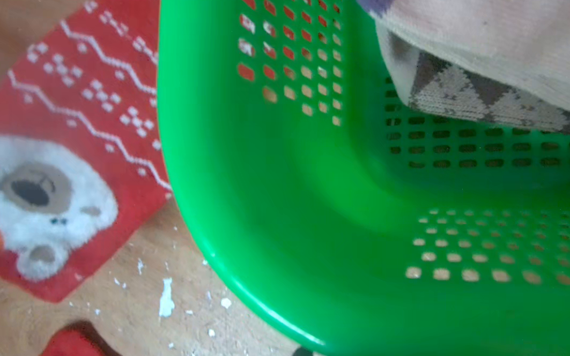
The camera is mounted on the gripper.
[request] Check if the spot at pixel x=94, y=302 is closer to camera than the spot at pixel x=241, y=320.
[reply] no
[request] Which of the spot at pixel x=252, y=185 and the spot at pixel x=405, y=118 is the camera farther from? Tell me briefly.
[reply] Looks like the spot at pixel x=405, y=118.
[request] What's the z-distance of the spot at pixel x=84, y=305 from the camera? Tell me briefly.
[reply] Depth: 247mm.
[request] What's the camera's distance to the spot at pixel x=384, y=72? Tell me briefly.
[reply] Maybe 156mm.
